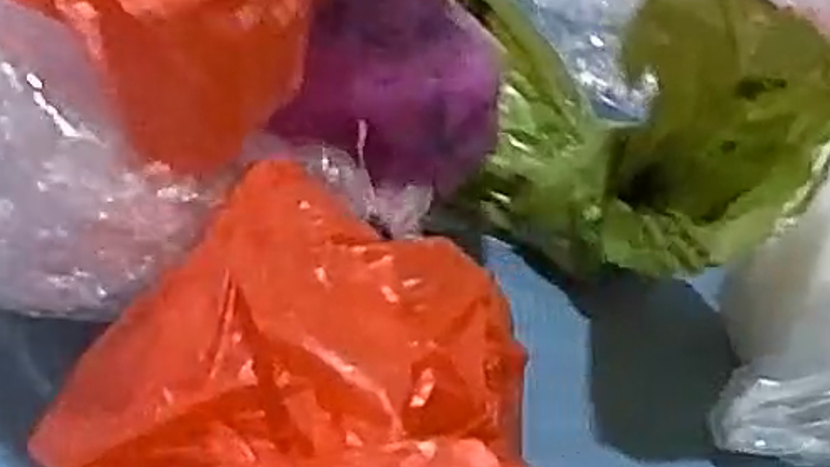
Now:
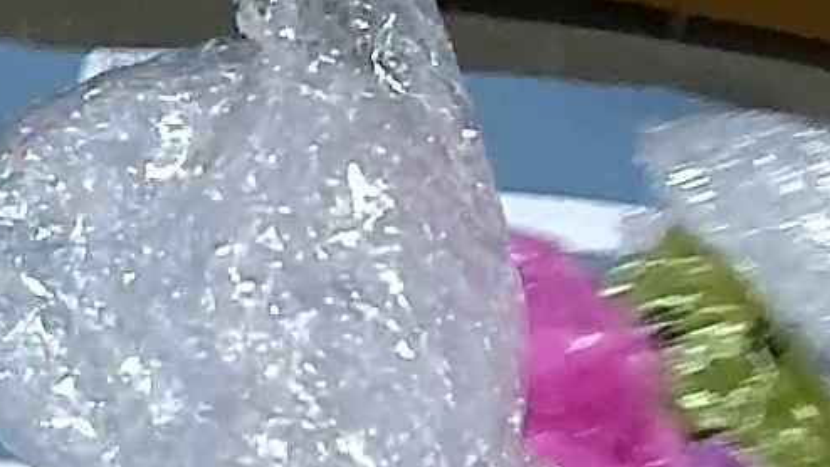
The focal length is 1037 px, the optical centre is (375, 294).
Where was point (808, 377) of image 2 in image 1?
[521, 35]
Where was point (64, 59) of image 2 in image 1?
out of view
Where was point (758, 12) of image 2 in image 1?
out of view
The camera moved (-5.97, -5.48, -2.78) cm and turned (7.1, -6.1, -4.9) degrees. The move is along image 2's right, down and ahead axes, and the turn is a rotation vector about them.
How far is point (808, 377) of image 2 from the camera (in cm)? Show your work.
Same point in image 1: (521, 35)
Lens distortion: too large to triangulate
Estimated depth ≈ 29.2 cm
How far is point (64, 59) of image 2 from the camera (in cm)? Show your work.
Same point in image 1: out of view, so can't triangulate
Estimated depth ≈ 40.5 cm
